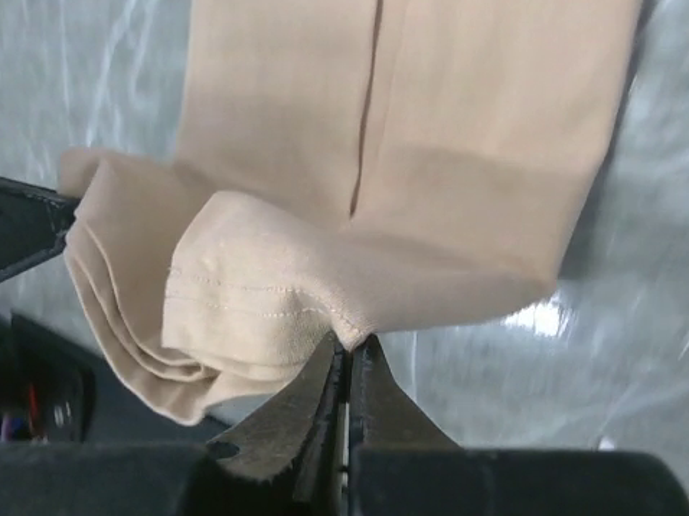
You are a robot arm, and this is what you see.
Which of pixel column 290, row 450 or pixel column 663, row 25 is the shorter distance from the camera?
pixel column 290, row 450
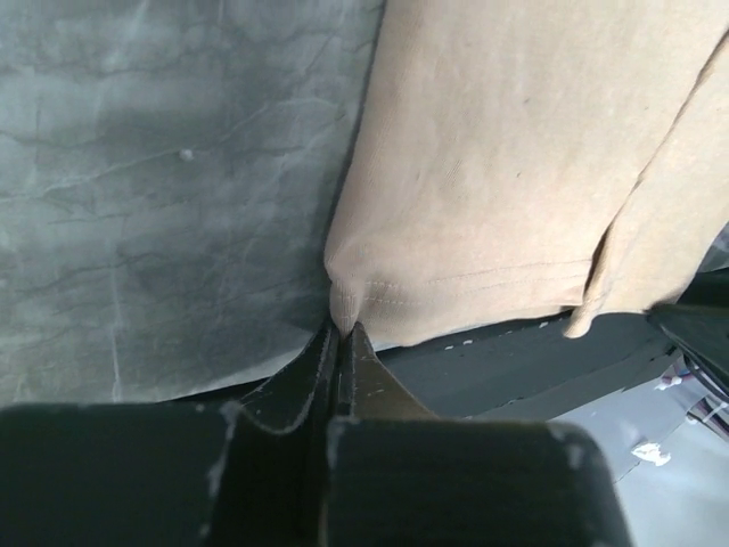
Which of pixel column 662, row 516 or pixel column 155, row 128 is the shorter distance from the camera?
pixel column 155, row 128
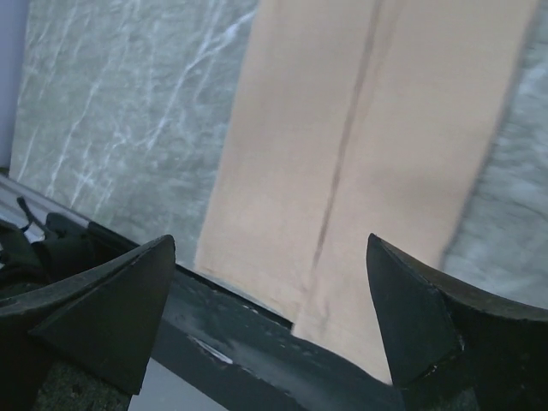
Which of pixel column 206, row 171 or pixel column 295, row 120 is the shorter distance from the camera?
pixel column 295, row 120
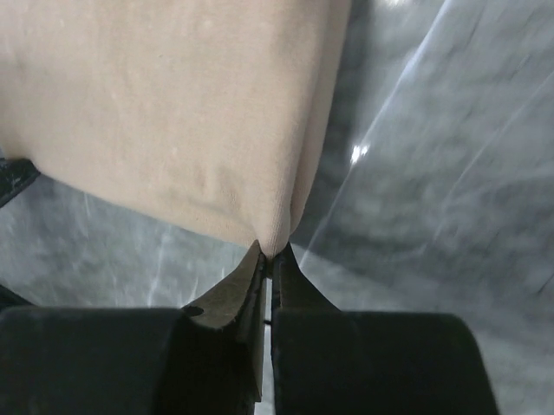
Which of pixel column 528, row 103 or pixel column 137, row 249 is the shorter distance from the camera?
pixel column 528, row 103
